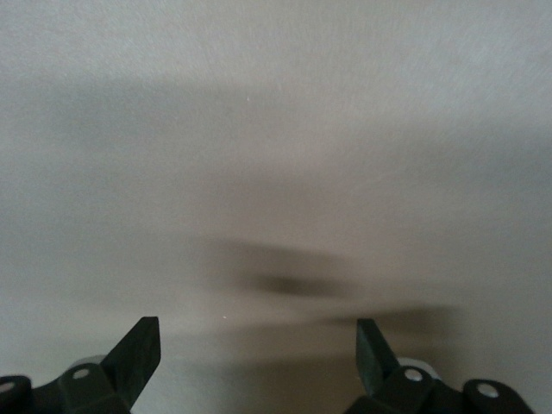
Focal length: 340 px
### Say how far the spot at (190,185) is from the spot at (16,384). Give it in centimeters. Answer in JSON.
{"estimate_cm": 11.6}

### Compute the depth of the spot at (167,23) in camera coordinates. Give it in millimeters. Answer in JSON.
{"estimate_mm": 162}

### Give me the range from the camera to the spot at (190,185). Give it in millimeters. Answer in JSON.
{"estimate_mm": 189}

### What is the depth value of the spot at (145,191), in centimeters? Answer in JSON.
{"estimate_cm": 19.4}

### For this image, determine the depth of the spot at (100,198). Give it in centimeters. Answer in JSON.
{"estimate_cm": 19.9}

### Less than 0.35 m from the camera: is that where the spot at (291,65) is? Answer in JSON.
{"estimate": true}

